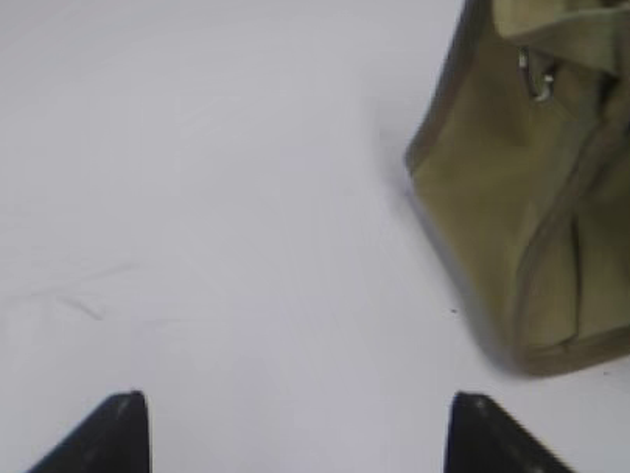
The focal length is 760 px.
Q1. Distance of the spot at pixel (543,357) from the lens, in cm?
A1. 37.1

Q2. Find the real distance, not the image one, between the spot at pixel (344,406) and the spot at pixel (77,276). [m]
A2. 0.168

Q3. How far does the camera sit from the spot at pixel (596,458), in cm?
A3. 34.7

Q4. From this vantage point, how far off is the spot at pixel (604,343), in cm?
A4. 37.4

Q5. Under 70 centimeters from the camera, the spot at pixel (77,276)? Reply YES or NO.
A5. YES

